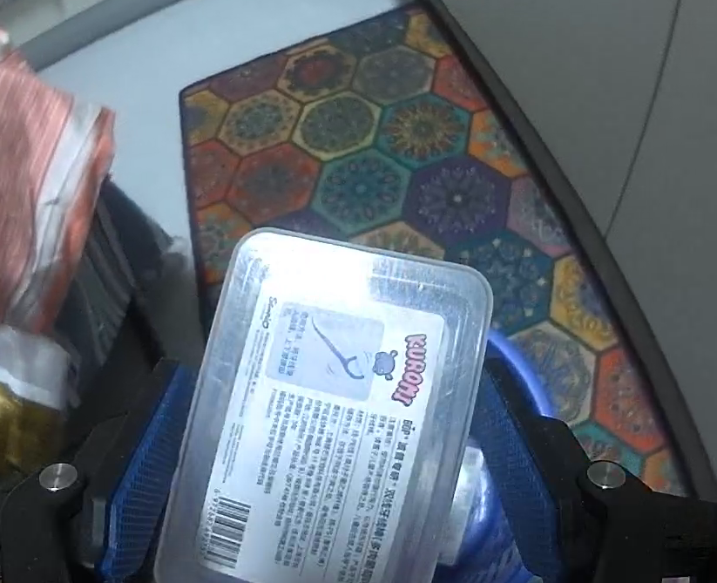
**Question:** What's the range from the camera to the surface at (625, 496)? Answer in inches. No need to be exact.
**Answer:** 3 in

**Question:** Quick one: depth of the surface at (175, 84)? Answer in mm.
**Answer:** 869 mm

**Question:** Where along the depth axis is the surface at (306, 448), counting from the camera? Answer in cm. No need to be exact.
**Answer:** 10 cm

